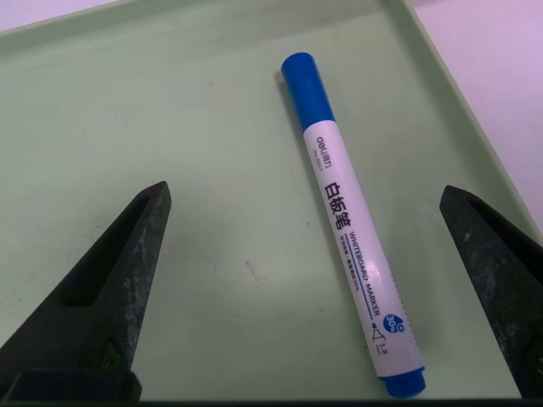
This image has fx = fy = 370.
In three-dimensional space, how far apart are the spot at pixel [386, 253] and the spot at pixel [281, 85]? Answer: Just about 9.6 cm.
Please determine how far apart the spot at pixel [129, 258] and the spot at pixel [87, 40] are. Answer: About 17.2 cm, straight-line.
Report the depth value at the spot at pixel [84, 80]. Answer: 19.4 cm from the camera.
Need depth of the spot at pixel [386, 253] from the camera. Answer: It's about 14.8 cm away.
